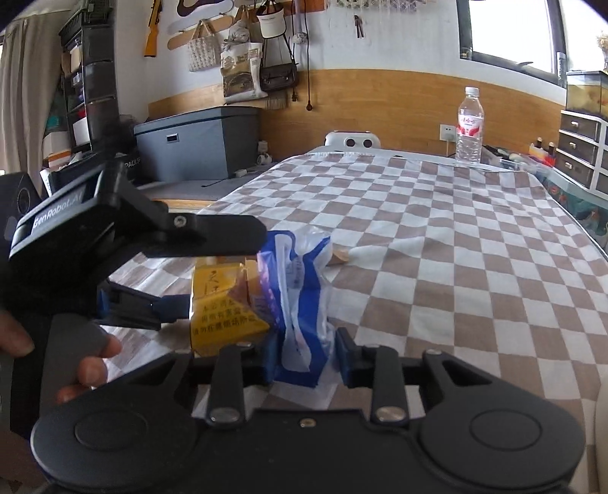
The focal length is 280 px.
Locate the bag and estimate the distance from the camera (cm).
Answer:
(300, 288), 13.0 cm

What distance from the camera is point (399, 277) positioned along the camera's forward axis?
0.261 meters

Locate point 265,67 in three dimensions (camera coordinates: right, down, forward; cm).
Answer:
(-24.2, -106.3, 125.0)

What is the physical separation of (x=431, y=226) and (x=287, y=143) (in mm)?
1360

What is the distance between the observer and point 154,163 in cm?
145.9

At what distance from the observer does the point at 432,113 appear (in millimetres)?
1170

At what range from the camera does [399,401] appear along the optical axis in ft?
0.201

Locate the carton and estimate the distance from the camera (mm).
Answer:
[219,304], 132 mm

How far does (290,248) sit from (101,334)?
0.117m

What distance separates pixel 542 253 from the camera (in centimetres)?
28.5

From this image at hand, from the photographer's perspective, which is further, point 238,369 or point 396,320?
point 396,320

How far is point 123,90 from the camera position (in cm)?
141.7

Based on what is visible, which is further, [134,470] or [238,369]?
[238,369]

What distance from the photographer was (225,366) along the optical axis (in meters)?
0.077

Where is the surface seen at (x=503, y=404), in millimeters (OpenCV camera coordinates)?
(47, 34, 51)

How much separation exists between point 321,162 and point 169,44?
1.818 metres

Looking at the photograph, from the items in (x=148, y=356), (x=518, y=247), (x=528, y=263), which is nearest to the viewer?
(x=148, y=356)

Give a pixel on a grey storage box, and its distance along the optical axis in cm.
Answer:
(200, 145), 129.2 cm

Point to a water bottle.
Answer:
(470, 126)

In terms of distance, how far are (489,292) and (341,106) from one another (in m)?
1.374

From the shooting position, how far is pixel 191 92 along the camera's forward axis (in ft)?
5.004
